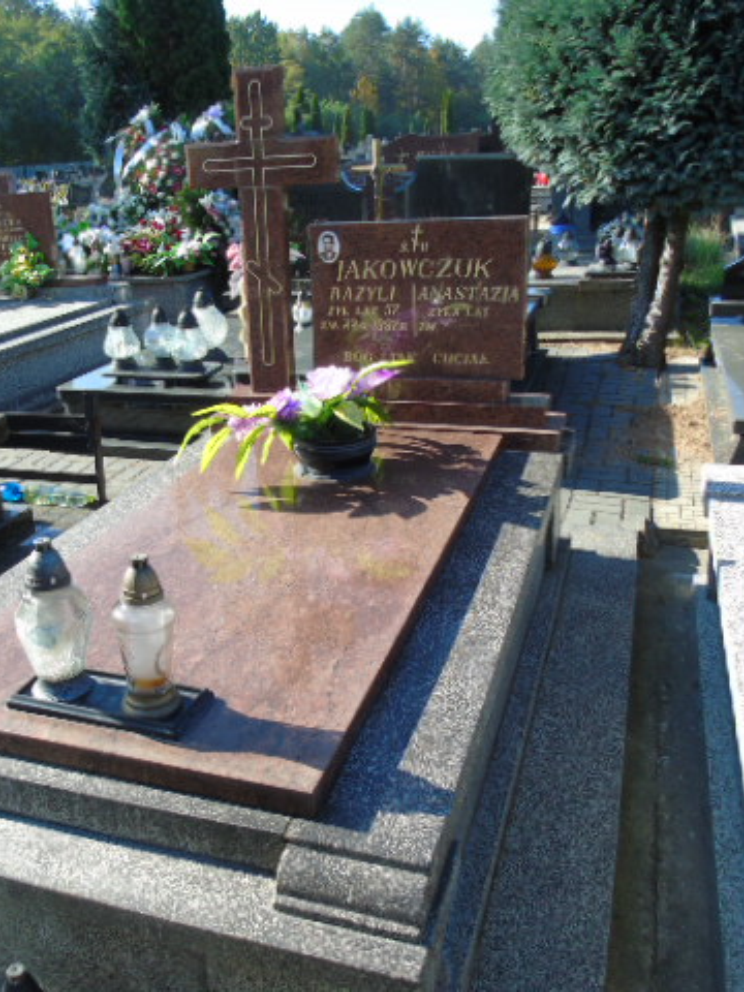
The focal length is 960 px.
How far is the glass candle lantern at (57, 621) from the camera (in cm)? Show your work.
Endpoints: (50, 540), (53, 702)
Actual size ≈ 27.9 cm
Apparent size = sqrt((53 - 50)^2 + (702 - 540)^2) = 162 px
Distance from the camera = focal length * actual size / apparent size = 960 * 27.9 / 162 = 165.3 cm
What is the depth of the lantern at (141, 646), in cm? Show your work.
Endpoints: (135, 554), (156, 718)
Actual size ≈ 28.8 cm
Apparent size = sqrt((156 - 135)^2 + (718 - 554)^2) = 165 px
Distance from the camera = focal length * actual size / apparent size = 960 * 28.8 / 165 = 167.6 cm
